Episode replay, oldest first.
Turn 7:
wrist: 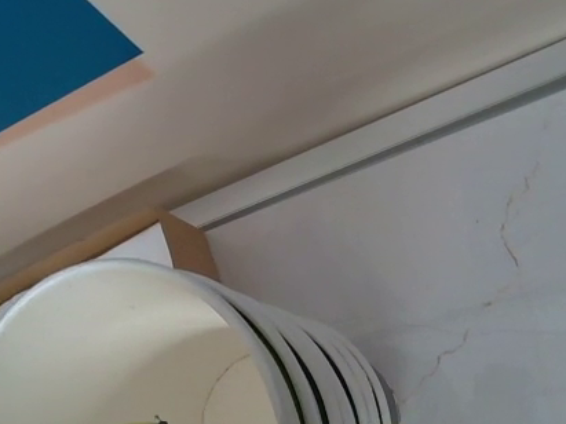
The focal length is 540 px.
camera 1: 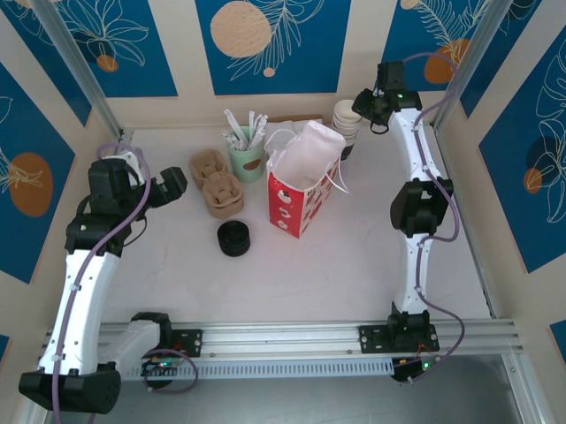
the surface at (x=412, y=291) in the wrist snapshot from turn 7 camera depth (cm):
30.0
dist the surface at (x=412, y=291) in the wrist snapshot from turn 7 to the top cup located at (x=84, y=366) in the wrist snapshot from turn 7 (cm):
19.8
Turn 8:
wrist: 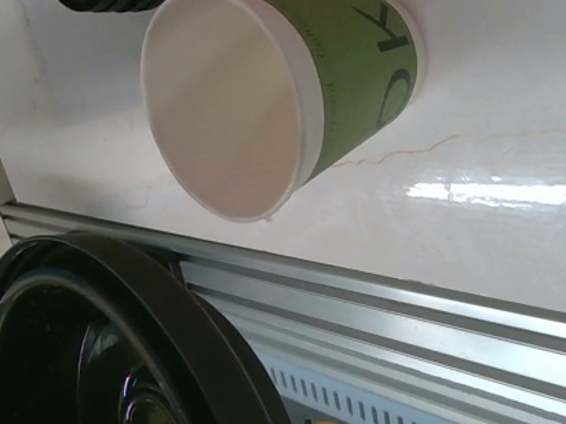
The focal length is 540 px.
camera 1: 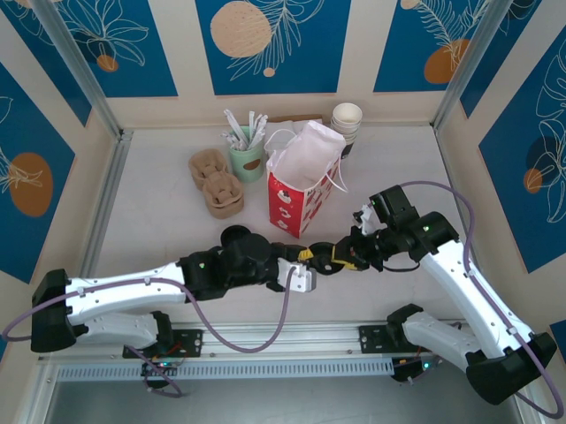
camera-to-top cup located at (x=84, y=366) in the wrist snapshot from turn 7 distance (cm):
14.9
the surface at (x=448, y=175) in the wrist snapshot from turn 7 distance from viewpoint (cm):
31.2
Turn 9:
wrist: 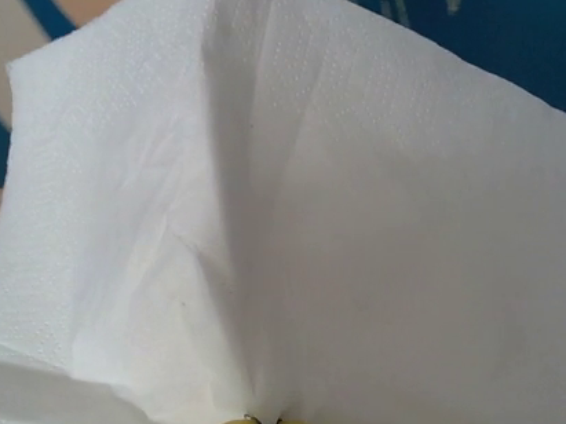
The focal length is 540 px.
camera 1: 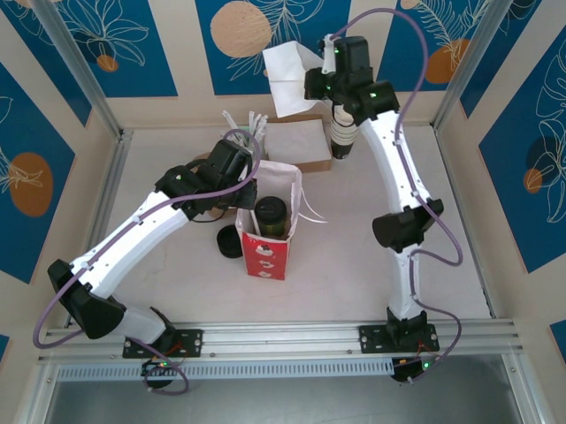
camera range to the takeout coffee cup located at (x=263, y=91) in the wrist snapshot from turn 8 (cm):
27.1
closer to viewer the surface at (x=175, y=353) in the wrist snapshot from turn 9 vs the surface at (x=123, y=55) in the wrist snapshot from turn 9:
surface at (x=175, y=353) in the wrist snapshot from turn 9
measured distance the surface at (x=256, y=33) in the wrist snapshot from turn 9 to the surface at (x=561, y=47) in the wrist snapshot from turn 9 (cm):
22.7
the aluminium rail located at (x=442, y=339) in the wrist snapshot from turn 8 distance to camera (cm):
31.4
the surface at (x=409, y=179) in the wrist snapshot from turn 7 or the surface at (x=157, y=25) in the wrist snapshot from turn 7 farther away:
surface at (x=409, y=179) in the wrist snapshot from turn 7
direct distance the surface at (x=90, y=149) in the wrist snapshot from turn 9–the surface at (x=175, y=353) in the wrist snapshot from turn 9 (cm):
5.9
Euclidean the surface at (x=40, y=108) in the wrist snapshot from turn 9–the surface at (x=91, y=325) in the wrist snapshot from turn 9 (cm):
6.5
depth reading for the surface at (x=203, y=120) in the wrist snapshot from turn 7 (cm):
30.7
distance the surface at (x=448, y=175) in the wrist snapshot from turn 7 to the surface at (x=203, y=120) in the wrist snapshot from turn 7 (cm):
14.2
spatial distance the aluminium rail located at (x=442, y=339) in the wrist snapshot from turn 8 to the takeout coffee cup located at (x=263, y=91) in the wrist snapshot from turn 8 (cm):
17.4
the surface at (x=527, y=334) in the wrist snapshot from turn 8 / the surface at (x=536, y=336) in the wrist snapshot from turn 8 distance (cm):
0.5
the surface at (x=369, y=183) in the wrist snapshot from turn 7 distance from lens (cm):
32.7
